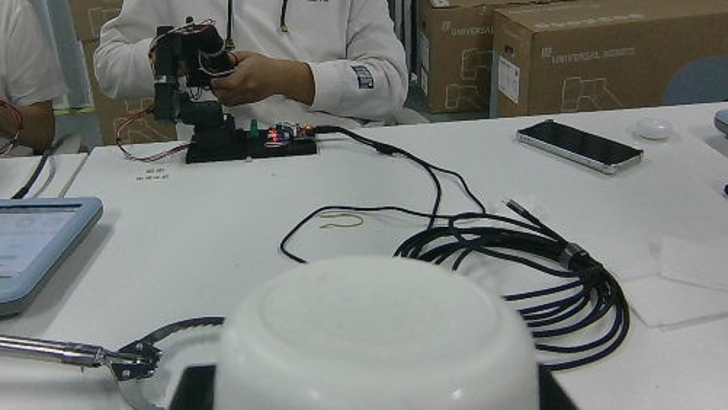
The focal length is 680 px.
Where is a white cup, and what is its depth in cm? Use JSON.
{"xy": [377, 381], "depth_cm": 10.4}
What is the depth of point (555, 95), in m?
2.563
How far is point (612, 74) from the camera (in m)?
2.561
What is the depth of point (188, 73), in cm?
109.8
